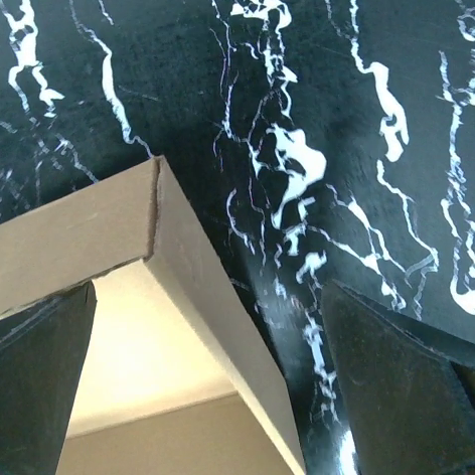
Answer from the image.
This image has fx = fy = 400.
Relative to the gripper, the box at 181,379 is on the left.
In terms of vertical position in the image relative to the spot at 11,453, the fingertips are further up.
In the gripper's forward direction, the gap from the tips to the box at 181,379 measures 0.7 in.
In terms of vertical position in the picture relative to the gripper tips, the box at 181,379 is further down.
